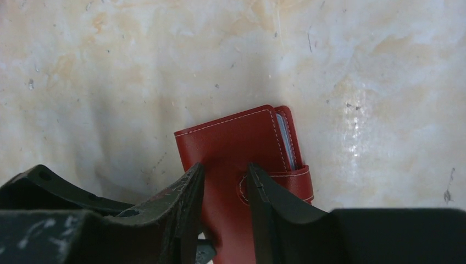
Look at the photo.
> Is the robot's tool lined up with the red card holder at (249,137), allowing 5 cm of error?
Yes
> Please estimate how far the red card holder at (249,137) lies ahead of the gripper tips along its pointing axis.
Around 1.3 cm
